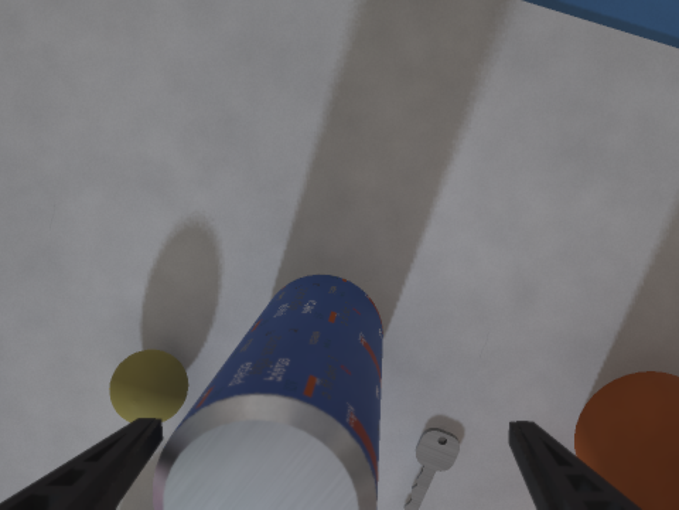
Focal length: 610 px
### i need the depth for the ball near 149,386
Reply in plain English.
Along the camera's viewing axis, the ball near 149,386 is 9.8 in out.

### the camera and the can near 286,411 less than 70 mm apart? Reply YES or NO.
NO

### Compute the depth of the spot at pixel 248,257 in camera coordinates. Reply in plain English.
The distance between the lens and the spot at pixel 248,257 is 10.5 in.

